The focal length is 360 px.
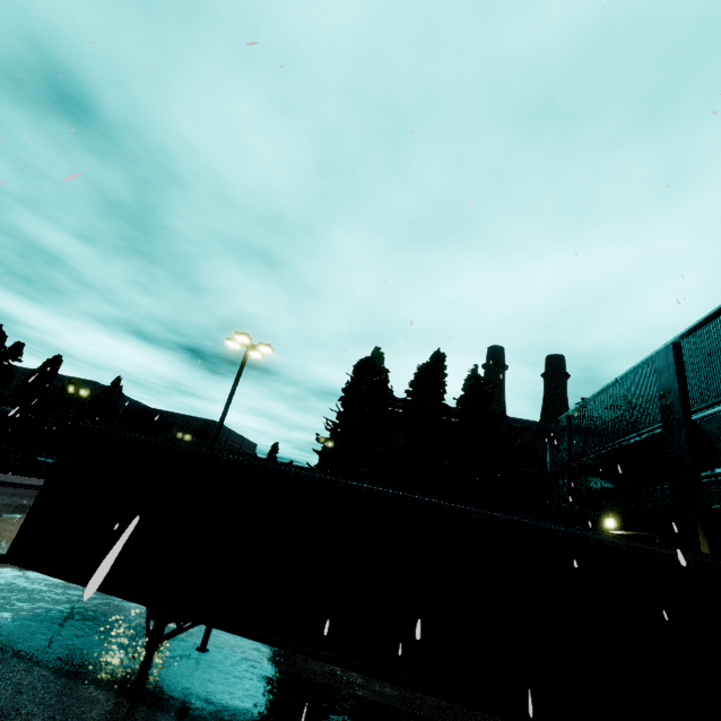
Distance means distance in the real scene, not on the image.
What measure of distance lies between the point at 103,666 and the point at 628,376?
56.1ft

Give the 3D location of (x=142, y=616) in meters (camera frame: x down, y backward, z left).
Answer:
(5.88, -8.30, 4.99)

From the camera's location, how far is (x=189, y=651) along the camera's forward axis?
23.4 feet

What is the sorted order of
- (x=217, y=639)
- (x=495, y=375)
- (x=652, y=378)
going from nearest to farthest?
(x=217, y=639)
(x=652, y=378)
(x=495, y=375)

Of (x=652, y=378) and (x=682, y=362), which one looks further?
(x=652, y=378)

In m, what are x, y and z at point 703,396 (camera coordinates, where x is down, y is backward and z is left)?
(1.00, -10.04, -9.54)

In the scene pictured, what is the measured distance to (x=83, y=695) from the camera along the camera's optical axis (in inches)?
201

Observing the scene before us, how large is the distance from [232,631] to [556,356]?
50.9 m

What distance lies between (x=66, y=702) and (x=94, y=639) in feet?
7.20

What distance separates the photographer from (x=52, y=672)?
546 centimetres

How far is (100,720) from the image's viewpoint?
4701mm

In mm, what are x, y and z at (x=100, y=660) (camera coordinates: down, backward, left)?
(5058, -6088, 4382)

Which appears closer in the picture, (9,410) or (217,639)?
(217,639)

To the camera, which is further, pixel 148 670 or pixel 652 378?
pixel 652 378

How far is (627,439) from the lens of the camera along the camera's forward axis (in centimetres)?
1329

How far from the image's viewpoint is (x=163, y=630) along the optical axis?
580cm

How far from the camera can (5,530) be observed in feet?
40.1

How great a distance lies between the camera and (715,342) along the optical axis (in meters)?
9.89

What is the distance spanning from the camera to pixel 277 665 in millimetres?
7453

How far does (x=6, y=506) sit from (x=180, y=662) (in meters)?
18.1

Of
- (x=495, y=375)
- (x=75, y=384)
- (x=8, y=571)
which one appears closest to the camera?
(x=8, y=571)

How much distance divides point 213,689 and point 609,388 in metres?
16.3

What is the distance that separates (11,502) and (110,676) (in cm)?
2030
